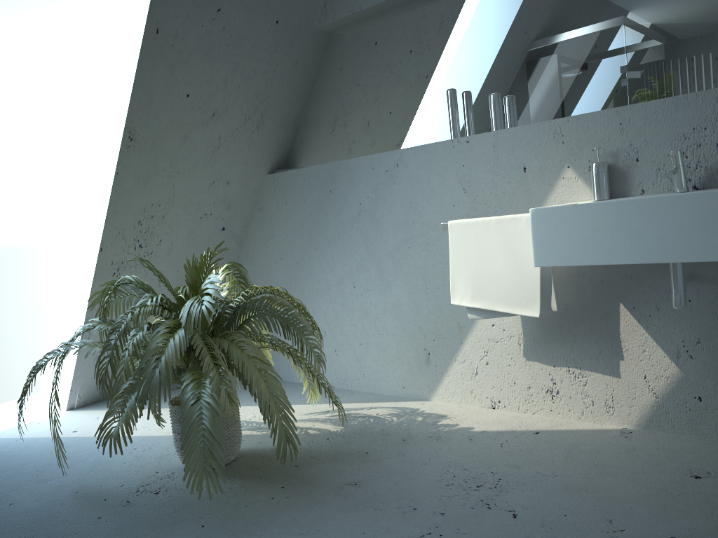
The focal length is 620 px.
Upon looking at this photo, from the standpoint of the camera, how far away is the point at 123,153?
9.33 feet

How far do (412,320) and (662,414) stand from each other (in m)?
1.17

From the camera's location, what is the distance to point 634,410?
7.88 feet

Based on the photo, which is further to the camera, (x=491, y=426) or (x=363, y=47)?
(x=363, y=47)

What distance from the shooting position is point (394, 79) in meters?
3.06

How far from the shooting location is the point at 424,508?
1.95 m

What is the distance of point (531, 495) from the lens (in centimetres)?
196

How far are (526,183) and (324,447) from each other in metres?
1.37

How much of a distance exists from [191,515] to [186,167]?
1.74m

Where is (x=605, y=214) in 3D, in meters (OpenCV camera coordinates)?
(0.78, -0.18, 1.98)

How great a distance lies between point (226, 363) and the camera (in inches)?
85.5

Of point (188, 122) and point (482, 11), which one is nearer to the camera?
point (482, 11)

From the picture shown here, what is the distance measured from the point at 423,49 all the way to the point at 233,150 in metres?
1.12

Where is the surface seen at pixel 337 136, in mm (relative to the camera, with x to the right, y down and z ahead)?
(-115, -717, 3354)

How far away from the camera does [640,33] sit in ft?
7.60

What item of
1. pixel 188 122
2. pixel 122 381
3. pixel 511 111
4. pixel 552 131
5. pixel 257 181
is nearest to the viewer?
pixel 122 381

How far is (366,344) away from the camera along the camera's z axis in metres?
3.26

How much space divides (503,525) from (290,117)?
2.42 m

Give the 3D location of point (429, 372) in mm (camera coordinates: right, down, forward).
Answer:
(342, 502, 3017)

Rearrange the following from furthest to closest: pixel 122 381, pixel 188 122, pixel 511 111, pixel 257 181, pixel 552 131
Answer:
pixel 257 181 → pixel 188 122 → pixel 511 111 → pixel 552 131 → pixel 122 381

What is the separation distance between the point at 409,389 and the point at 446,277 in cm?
63

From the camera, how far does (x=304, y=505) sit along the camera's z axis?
6.77 ft

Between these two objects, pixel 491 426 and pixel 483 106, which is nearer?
pixel 491 426
